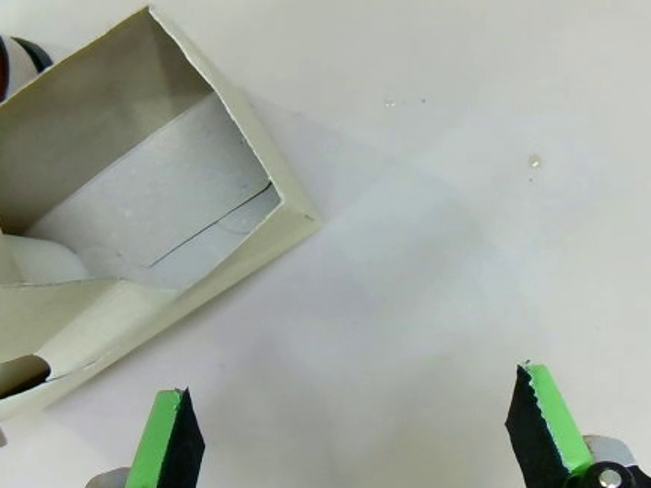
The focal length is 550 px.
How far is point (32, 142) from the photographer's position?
19.8 centimetres

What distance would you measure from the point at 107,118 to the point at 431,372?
0.587 feet

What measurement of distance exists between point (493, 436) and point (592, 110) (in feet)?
0.514

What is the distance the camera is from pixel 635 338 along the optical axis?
0.723ft

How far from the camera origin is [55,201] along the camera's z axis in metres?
0.254

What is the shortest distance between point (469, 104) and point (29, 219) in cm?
22.6

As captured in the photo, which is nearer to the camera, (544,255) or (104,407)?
(544,255)

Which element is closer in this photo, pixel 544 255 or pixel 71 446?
pixel 544 255

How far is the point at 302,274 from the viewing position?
244 millimetres

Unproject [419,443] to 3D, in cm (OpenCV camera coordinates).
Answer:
(4.2, 8.9, 23.1)

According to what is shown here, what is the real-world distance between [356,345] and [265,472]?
7.4 cm

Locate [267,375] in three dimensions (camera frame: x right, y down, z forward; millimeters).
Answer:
(-26, 60, 243)

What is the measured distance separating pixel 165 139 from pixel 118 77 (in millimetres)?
64

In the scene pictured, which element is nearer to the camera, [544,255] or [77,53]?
[77,53]

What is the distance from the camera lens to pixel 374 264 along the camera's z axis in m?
0.240

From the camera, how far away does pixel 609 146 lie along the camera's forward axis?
0.228 m

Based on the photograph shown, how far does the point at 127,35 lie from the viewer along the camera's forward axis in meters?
0.174

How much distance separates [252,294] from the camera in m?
0.247

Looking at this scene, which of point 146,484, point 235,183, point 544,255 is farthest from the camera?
point 235,183

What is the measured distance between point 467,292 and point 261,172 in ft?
0.354

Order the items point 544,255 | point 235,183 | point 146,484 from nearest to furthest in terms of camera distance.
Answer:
1. point 146,484
2. point 544,255
3. point 235,183

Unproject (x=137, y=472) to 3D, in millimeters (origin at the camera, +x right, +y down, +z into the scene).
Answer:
(-39, 47, 102)

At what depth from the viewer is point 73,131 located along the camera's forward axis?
0.692 ft
